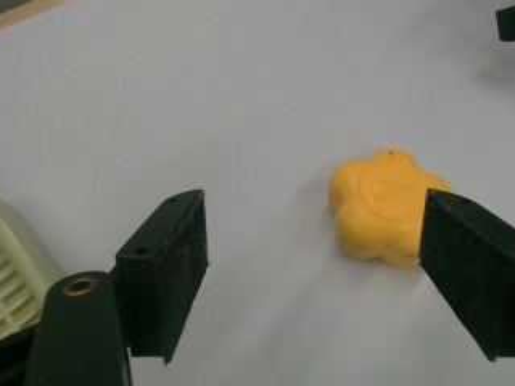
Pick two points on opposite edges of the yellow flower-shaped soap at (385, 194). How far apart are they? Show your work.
True size: about 6.4 cm
Edge pixels: (359, 258), (404, 151)
Size in pixels = sqrt((404 - 359)^2 + (258 - 151)^2) = 116 px
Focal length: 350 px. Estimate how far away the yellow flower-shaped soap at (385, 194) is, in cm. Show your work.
Depth = focal length * true size / size in pixels = 350 * 6.4 / 116 = 19.3 cm
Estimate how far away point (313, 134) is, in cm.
24.5
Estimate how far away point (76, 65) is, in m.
0.290
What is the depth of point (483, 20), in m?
0.318
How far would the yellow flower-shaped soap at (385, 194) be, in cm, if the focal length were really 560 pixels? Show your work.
Depth = focal length * true size / size in pixels = 560 * 6.4 / 116 = 30.9 cm
